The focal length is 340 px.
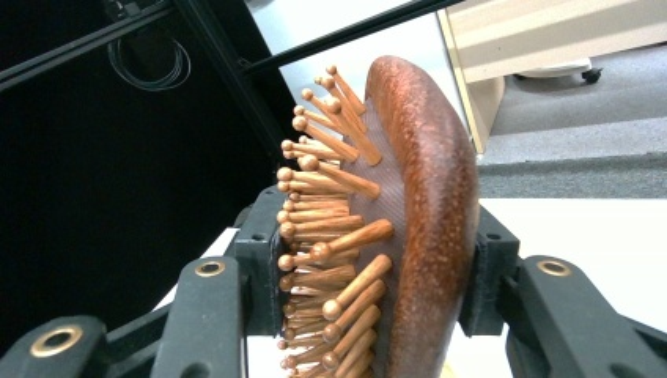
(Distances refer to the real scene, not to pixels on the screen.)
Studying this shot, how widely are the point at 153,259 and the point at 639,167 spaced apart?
1.654m

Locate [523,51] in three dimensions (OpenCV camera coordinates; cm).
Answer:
(62.7, -45.3, 111.1)

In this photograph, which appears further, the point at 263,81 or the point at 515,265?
the point at 263,81

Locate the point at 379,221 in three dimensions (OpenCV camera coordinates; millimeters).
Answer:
(12, 8, 84)

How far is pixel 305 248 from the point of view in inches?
3.52

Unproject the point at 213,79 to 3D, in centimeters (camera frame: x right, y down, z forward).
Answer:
(-48.1, -44.6, 138.1)

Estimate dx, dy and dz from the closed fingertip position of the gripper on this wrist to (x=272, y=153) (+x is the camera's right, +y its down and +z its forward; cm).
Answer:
(-25.9, -16.1, 134.0)

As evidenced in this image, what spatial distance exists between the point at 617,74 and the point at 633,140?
47.5 cm

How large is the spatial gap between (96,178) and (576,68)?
1.903m

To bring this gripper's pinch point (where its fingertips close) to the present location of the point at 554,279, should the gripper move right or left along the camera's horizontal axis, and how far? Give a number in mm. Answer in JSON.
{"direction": "right", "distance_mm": 37}

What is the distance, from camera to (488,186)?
4.154ft

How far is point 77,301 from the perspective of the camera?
1.090 meters

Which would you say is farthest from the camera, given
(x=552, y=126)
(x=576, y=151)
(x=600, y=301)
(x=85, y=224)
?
(x=552, y=126)

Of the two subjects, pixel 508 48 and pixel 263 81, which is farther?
pixel 263 81

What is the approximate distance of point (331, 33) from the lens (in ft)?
3.336

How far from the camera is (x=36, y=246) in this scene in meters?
1.005

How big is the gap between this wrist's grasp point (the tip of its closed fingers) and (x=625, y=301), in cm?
22.6

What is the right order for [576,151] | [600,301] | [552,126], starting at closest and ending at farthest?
[600,301]
[576,151]
[552,126]

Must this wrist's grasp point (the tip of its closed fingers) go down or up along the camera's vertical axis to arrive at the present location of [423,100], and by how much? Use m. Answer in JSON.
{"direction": "up", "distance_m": 0.028}

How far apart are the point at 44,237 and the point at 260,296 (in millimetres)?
1266

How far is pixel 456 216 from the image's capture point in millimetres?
63

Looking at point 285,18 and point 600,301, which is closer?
point 600,301

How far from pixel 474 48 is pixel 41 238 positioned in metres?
1.505

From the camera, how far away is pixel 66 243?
1.062 metres

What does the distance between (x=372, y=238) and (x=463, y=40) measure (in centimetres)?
128.0

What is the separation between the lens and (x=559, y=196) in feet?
3.569

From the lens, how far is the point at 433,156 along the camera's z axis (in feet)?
0.214
